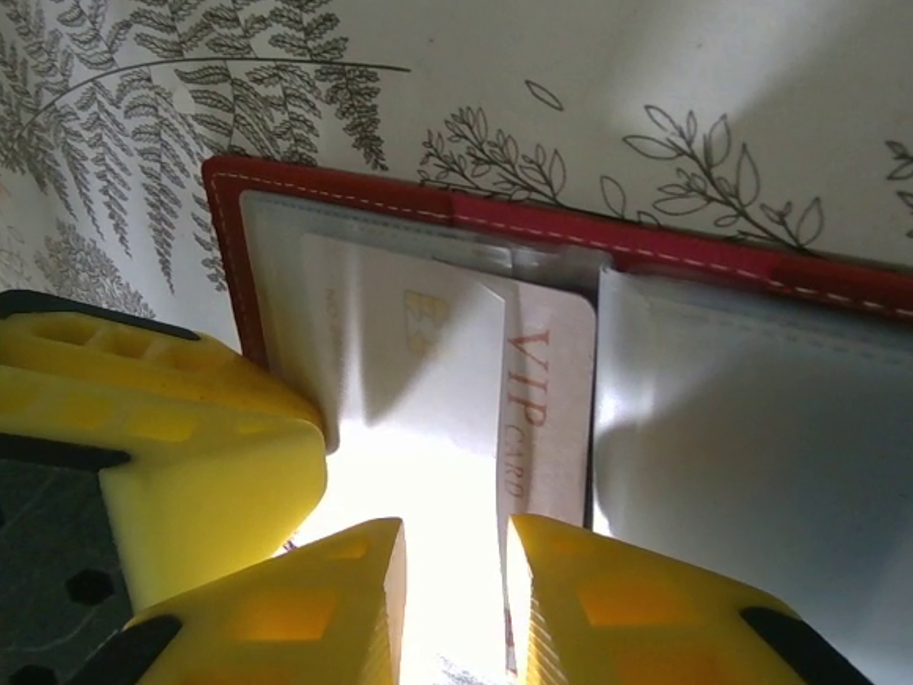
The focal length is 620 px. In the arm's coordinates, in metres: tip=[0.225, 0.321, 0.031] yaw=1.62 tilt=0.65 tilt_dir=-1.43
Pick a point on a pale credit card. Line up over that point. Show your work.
Pale credit card: at (399, 367)
Where the gripper would land: (505, 493)
Offset right in the image: about -0.021 m
Offset up in the image: about 0.018 m
Image right, in the arm's axes = (cos(yaw), sin(yaw)) = (cos(1.62), sin(1.62)) = (-0.049, 0.999)
Image up, in the arm's axes = (-sin(yaw), cos(yaw)) = (-0.999, -0.049)
Move = offset right * image right + offset up * image up = -0.021 * (-0.049, 0.999) + 0.018 * (-0.999, -0.049) = (-0.017, -0.022) m
Goal = tip + move = (0.225, 0.321) + (-0.017, -0.022) = (0.208, 0.299) m
Distance to move = sqrt((-0.017)^2 + (-0.022)^2) = 0.028 m
Already lined up (within 0.02 m)? 0.028 >= 0.02, so no
